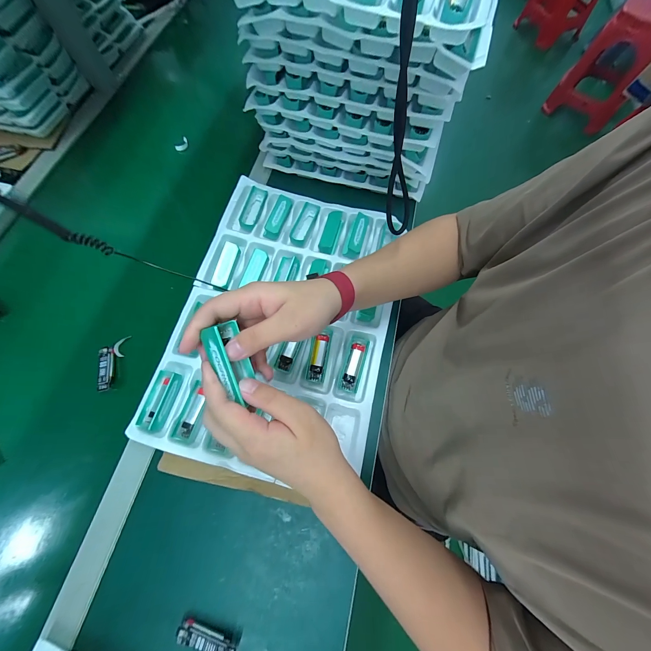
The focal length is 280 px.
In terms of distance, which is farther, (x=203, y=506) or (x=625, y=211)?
(x=203, y=506)

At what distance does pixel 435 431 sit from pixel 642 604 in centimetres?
19.0

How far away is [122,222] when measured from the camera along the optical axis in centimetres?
82.3

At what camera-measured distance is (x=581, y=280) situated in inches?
7.64

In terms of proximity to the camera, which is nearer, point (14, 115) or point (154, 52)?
point (14, 115)

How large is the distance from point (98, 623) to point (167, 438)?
20.0 cm

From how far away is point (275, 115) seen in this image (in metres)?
0.465

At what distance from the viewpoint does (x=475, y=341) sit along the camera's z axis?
0.285m

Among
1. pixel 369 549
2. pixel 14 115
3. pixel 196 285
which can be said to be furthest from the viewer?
pixel 14 115

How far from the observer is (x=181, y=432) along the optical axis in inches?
14.53

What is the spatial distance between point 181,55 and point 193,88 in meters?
0.132

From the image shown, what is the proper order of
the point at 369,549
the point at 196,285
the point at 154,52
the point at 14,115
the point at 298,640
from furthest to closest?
the point at 154,52
the point at 14,115
the point at 196,285
the point at 298,640
the point at 369,549

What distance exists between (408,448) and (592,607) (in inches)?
8.51

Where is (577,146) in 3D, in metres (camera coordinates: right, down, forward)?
(1.694, -1.208, 1.853)

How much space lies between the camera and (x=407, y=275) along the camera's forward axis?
0.348 m

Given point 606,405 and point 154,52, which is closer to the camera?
point 606,405

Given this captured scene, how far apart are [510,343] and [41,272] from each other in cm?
72.6

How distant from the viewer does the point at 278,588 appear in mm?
330

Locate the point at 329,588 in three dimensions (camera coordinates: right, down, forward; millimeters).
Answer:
(5, 313, 327)

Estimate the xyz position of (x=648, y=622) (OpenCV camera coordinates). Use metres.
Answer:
(0.153, 0.140, 0.130)

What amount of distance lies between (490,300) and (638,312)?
4.87 inches

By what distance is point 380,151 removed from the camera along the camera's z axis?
45.1 cm

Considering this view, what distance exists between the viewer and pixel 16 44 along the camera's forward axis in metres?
0.531
